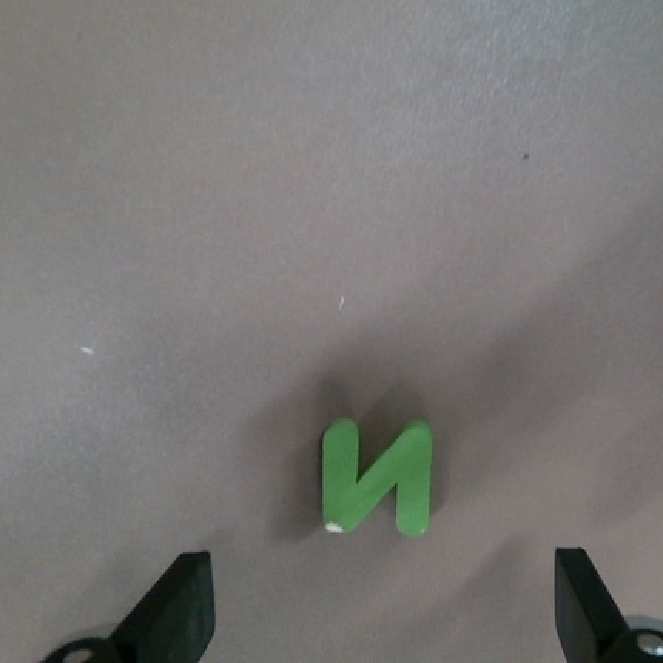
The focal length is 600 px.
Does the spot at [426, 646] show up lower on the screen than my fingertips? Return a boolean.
True
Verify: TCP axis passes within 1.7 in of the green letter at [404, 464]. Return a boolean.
True
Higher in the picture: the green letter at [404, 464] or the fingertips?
The green letter at [404, 464]
